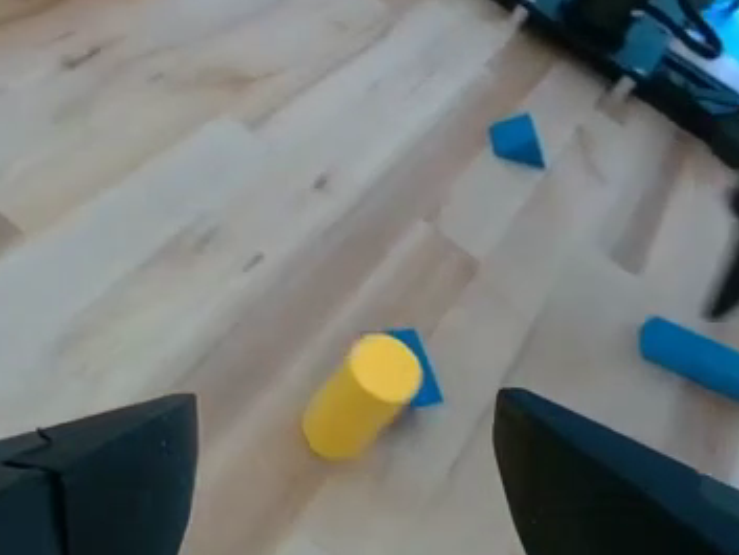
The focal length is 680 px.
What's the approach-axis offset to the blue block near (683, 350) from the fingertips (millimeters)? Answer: 265 millimeters.
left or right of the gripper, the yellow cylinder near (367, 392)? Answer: Right.
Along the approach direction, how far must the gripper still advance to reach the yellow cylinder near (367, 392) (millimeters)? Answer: 134 millimeters.
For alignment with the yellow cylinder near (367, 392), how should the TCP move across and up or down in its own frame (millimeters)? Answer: Right: 21 millimeters, then down: 64 millimeters.
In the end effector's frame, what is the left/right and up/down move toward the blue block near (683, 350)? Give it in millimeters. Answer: Right: 223 millimeters, then down: 104 millimeters.
